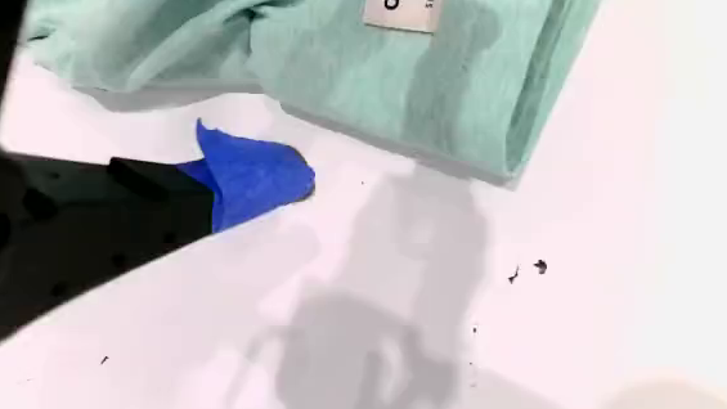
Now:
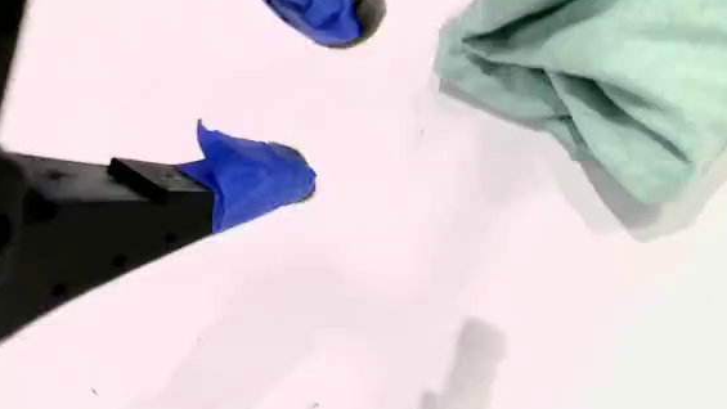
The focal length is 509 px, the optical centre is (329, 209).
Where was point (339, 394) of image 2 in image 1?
[116, 341]
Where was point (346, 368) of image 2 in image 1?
[119, 317]
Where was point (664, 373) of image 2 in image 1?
[318, 265]
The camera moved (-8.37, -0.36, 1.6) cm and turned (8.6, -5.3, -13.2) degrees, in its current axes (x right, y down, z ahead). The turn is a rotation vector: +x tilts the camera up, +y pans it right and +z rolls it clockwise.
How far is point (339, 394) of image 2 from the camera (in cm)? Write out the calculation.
In image 1: (116, 341)
Lens distortion: small
Without the rotation = (116, 341) rotated by (-8.6, 5.3, 13.2) degrees = (128, 371)
Parallax in x = 128 - 339 = -211 px
Pixels from centre = 128 - 329 = -201 px
Depth = (focal length · move right - pixels from centre · move ahead) / parallax = (509 · (-8.37) - (-201) · 1.6) / (-211) = (-4260.33 - (-321.6)) / (-211) = -3938.73 / (-211) = 18.7 cm
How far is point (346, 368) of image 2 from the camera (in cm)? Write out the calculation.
In image 1: (119, 317)
Lens distortion: small
Without the rotation = (119, 317) rotated by (-8.6, 5.3, 13.2) degrees = (138, 347)
Parallax in x = 138 - 346 = -208 px
Pixels from centre = 138 - 329 = -191 px
Depth = (focal length · move right - pixels from centre · move ahead) / parallax = (509 · (-8.37) - (-191) · 1.6) / (-208) = (-4260.33 - (-305.6)) / (-208) = -3954.73 / (-208) = 19.0 cm
